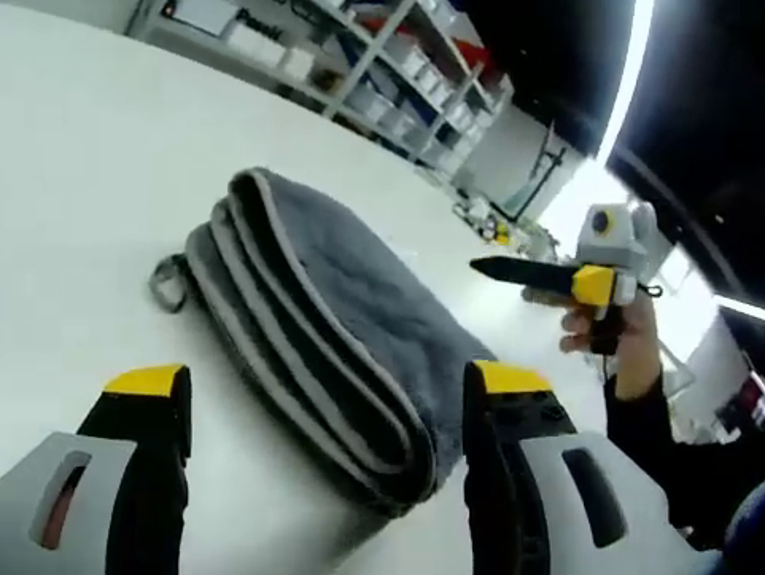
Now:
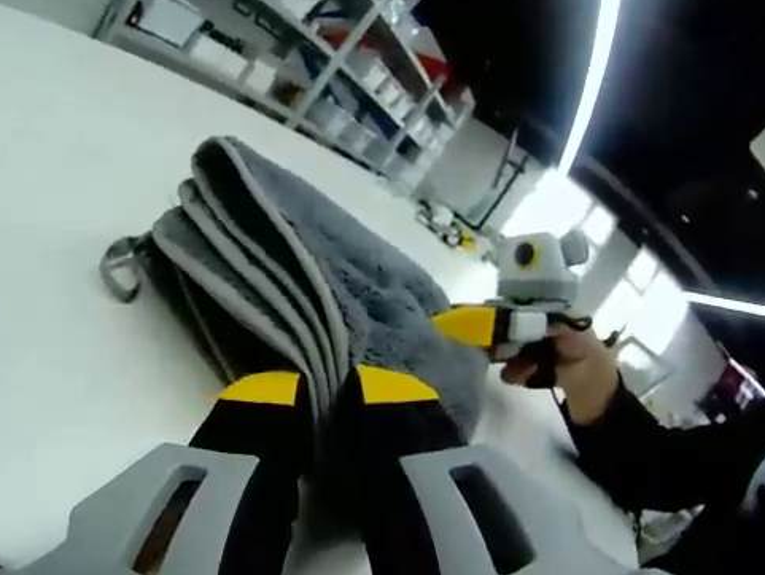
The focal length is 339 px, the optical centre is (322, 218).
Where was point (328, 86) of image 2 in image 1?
[366, 73]
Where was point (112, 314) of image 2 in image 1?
[158, 325]
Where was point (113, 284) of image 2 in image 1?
[160, 296]
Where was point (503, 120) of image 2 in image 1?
[541, 107]
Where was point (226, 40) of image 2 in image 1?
[263, 28]
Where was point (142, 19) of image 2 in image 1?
[177, 10]
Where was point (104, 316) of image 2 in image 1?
[150, 326]
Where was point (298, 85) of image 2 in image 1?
[336, 72]
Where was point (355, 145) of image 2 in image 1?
[394, 131]
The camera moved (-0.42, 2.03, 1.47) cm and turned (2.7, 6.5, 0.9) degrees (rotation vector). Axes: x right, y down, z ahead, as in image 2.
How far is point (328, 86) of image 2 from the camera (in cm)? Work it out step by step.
Same point in image 1: (366, 73)
Lens distortion: too large to triangulate
Estimated depth ≈ 337.2 cm
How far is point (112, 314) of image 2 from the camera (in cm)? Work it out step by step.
Same point in image 1: (158, 325)
Lens distortion: too large to triangulate
Estimated depth ≈ 12.2 cm
